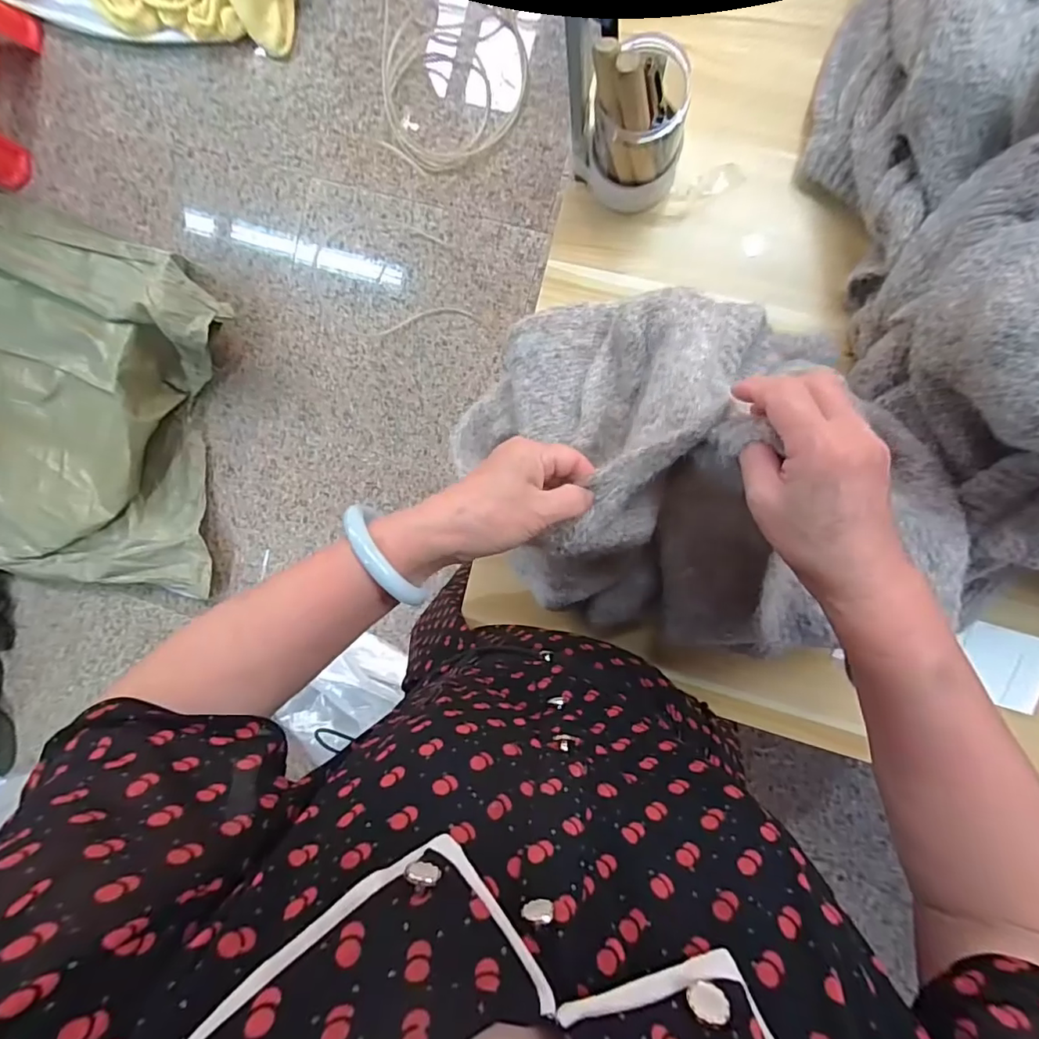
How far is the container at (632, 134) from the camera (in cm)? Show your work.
Opposite edges: (643, 34), (635, 213)
True size ≈ 14.7 cm
Size in the image = √((643 − 635)² + (213 − 34)²) = 179 px
Focal length ≈ 520 px
Depth = focal length × true size / size in the image = 520 × 14.7 / 179 = 42.7 cm
